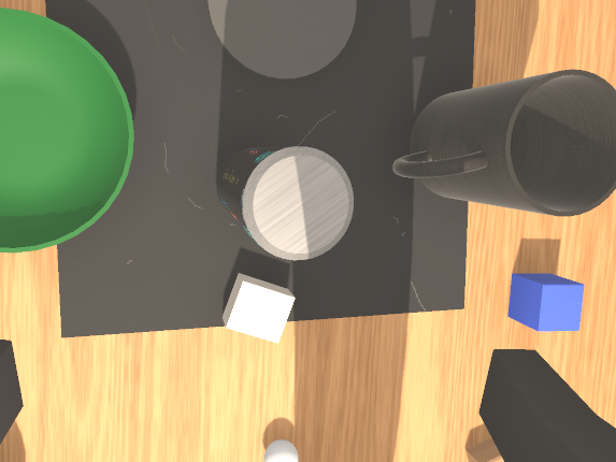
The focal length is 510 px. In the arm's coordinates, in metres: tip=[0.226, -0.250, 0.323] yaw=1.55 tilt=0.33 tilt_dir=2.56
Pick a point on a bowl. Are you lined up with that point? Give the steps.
Bowl: pixel (20, 131)
Going straight down, the gripper lands at: (193, 218)
Error right in the picture ≈ -0.110 m
Error up in the picture ≈ 0.056 m
Picture right, in the arm's axes = (cos(yaw), sin(yaw)) = (cos(1.55), sin(1.55)) = (0.021, 1.000)
Picture up, in the arm's axes = (-sin(yaw), cos(yaw)) = (-1.000, 0.021)
Move = error right * picture right + error up * picture up = -0.110 * (0.021, 1.000) + 0.056 * (-1.000, 0.021) = (-0.058, -0.109) m
Target = tip + move = (0.226, -0.250) + (-0.058, -0.109) = (0.168, -0.359) m
Length of the move = sqrt((-0.058)^2 + (-0.109)^2) = 0.123 m
Lined up (within 0.02 m)? 0.123 >= 0.02, so no
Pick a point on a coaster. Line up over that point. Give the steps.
Coaster: pixel (282, 8)
Going straight down, the gripper lands at: (193, 218)
Error right in the picture ≈ 0.057 m
Error up in the picture ≈ 0.146 m
Picture right, in the arm's axes = (cos(yaw), sin(yaw)) = (cos(1.55), sin(1.55)) = (0.021, 1.000)
Picture up, in the arm's axes = (-sin(yaw), cos(yaw)) = (-1.000, 0.021)
Move = error right * picture right + error up * picture up = 0.057 * (0.021, 1.000) + 0.146 * (-1.000, 0.021) = (-0.145, 0.060) m
Target = tip + move = (0.226, -0.250) + (-0.145, 0.060) = (0.081, -0.190) m
Length of the move = sqrt((-0.145)^2 + 0.060^2) = 0.157 m
Lined up already (within 0.02 m)? 0.157 >= 0.02, so no
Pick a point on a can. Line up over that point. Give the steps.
Can: pixel (287, 199)
Going straight down, the gripper lands at: (193, 218)
Error right in the picture ≈ 0.034 m
Error up in the picture ≈ 0.027 m
Picture right, in the arm's axes = (cos(yaw), sin(yaw)) = (cos(1.55), sin(1.55)) = (0.021, 1.000)
Picture up, in the arm's axes = (-sin(yaw), cos(yaw)) = (-1.000, 0.021)
Move = error right * picture right + error up * picture up = 0.034 * (0.021, 1.000) + 0.027 * (-1.000, 0.021) = (-0.026, 0.035) m
Target = tip + move = (0.226, -0.250) + (-0.026, 0.035) = (0.200, -0.215) m
Length of the move = sqrt((-0.026)^2 + 0.035^2) = 0.044 m
Lined up already (within 0.02 m)? 0.044 >= 0.02, so no
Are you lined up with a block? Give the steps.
Block: pixel (258, 308)
Going straight down, the gripper lands at: (193, 218)
Error right in the picture ≈ 0.043 m
Error up in the picture ≈ -0.058 m
Picture right, in the arm's axes = (cos(yaw), sin(yaw)) = (cos(1.55), sin(1.55)) = (0.021, 1.000)
Picture up, in the arm's axes = (-sin(yaw), cos(yaw)) = (-1.000, 0.021)
Move = error right * picture right + error up * picture up = 0.043 * (0.021, 1.000) + (-0.058) * (-1.000, 0.021) = (0.059, 0.042) m
Target = tip + move = (0.226, -0.250) + (0.059, 0.042) = (0.285, -0.208) m
Length of the move = sqrt(0.059^2 + 0.042^2) = 0.072 m
Lined up (within 0.02 m)? 0.072 >= 0.02, so no
